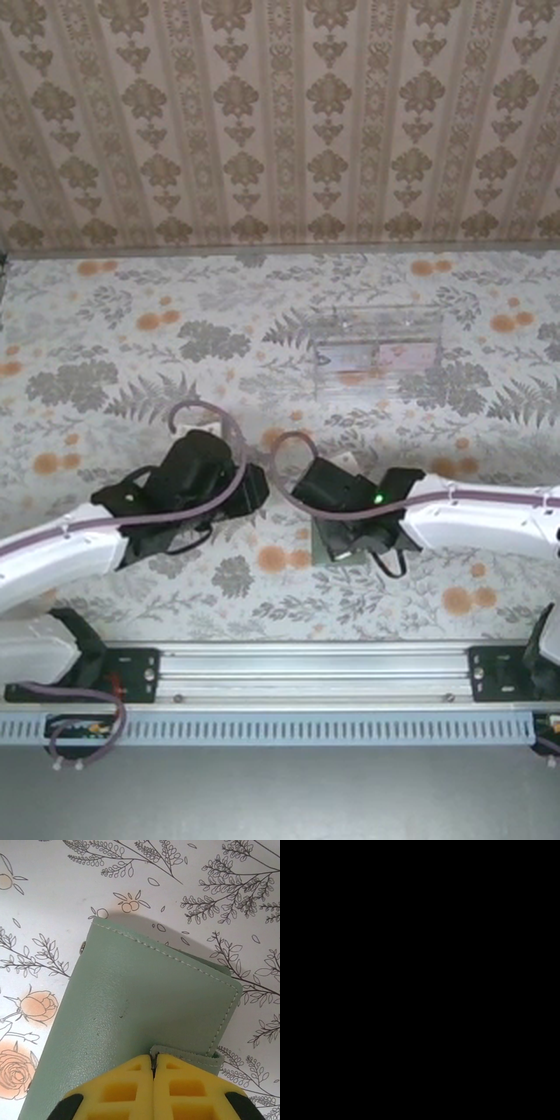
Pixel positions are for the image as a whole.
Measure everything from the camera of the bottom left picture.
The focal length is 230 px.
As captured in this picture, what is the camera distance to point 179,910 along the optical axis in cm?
11.7

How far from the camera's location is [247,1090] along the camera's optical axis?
0.121 meters

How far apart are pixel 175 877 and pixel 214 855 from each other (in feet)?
0.076

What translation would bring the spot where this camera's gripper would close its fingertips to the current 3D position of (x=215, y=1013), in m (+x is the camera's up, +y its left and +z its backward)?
(0.020, -0.029, -0.010)

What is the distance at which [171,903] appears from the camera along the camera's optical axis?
117 mm

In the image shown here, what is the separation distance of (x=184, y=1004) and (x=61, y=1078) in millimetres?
65

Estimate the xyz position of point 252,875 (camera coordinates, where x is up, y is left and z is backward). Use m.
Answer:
(0.054, -0.059, -0.115)

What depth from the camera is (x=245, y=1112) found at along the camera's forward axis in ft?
0.173

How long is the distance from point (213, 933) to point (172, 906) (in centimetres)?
2.5

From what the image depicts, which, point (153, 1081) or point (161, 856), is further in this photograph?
point (161, 856)

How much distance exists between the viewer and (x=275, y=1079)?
4.73 inches

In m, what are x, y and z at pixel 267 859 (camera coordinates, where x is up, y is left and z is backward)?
(0.063, -0.067, -0.115)

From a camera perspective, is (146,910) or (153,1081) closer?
(153,1081)

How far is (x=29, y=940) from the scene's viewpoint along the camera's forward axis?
0.389ft

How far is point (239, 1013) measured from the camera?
4.67 inches

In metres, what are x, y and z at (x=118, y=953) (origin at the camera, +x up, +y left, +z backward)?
(0.012, 0.009, -0.101)

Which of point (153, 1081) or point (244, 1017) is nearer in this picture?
point (153, 1081)

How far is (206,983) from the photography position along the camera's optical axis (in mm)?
102

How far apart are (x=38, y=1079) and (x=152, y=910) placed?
0.328 ft

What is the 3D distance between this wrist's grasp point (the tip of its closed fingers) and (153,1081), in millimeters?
25

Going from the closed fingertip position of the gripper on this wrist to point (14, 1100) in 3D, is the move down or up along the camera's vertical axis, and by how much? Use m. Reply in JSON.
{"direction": "down", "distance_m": 0.028}

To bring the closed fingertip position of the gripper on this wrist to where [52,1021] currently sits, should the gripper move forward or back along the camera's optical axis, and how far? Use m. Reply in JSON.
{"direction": "forward", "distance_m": 0.027}

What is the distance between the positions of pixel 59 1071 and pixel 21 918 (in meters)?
0.078

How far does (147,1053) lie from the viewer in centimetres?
10.2

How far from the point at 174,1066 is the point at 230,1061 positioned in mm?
56
